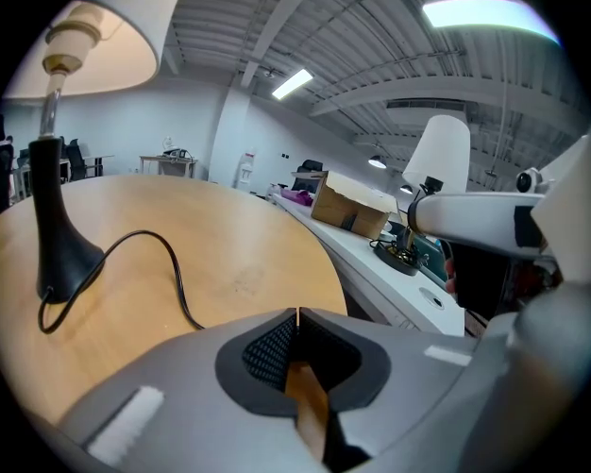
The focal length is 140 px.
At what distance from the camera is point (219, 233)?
0.758 feet

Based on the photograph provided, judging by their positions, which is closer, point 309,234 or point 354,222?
point 309,234

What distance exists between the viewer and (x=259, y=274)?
0.17 m

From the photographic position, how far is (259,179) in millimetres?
3714

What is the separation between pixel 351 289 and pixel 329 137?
16.082ft

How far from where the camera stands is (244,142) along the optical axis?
303.3 cm

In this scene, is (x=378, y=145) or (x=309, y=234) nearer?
(x=309, y=234)

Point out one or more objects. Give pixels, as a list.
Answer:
- cord [177,270]

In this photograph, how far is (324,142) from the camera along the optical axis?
389.8 centimetres

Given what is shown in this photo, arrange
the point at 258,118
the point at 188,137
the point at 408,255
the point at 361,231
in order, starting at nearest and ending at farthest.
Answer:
the point at 408,255 → the point at 361,231 → the point at 188,137 → the point at 258,118

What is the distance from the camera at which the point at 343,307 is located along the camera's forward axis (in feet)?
0.52

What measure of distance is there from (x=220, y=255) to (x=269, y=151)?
4.02 meters

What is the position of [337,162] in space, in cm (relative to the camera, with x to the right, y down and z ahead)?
(143.5, -252.6, 445.6)

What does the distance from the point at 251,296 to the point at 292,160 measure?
170.51 inches

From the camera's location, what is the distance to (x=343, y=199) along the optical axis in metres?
0.42

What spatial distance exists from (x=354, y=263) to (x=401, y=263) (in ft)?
0.39

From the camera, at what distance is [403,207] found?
4842 millimetres

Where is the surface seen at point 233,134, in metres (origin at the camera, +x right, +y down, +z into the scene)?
(-1.428, -2.367, 2.735)
